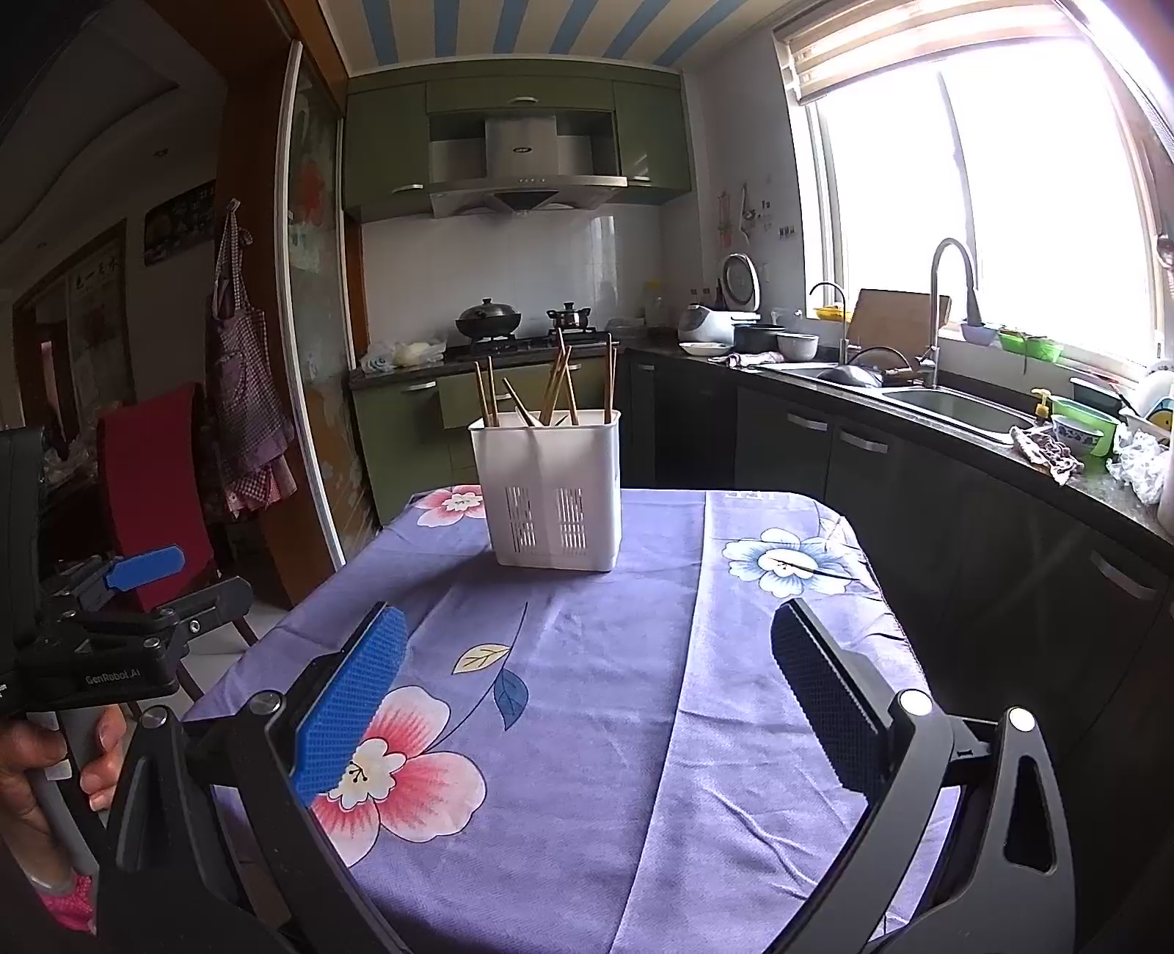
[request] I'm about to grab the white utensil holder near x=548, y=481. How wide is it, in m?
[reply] Roughly 0.140 meters.
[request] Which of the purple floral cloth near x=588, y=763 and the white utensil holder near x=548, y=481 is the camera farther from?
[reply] Farther: the white utensil holder
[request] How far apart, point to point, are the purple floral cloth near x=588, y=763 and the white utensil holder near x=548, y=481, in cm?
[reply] It comes to 26.0 centimeters.
